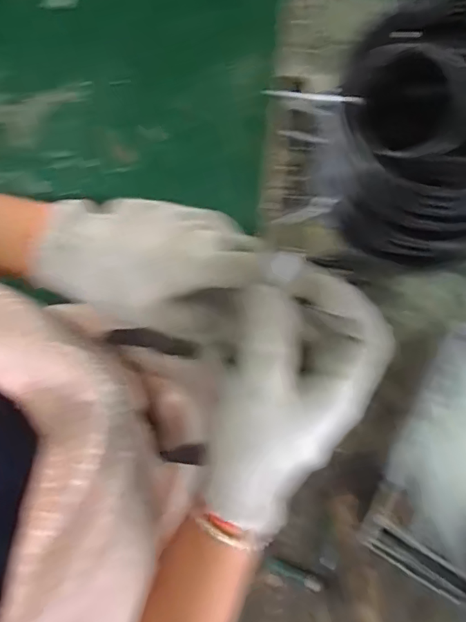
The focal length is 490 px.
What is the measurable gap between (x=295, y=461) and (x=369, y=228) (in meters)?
0.335

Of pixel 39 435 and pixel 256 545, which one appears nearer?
pixel 39 435

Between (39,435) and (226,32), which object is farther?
(226,32)

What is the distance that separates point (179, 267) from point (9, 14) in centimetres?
171.7

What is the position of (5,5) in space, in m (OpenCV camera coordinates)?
(-0.723, -0.979, 1.563)

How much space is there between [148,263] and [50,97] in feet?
4.916

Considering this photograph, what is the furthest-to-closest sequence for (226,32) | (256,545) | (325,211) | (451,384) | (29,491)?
(226,32), (325,211), (451,384), (256,545), (29,491)

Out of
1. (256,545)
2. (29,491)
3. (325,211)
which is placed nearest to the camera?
(29,491)

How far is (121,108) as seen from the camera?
150.1cm

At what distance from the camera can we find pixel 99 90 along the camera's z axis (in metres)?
1.513

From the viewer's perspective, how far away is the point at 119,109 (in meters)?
1.501

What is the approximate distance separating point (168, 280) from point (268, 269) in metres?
0.060

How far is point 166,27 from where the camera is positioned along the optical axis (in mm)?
1735

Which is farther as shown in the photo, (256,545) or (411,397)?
(411,397)

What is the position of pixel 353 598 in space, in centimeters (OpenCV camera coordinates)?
(13.4, 31.2, 55.3)

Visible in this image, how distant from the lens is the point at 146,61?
1.794m

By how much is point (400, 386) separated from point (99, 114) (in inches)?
52.29

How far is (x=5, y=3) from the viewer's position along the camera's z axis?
1562mm

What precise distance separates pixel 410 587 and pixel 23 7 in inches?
72.79

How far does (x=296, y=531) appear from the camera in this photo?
0.577 metres

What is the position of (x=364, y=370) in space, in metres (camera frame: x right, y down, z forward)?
(0.075, 0.033, 0.274)

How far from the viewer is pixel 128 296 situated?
0.997 feet

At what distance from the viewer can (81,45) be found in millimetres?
1774
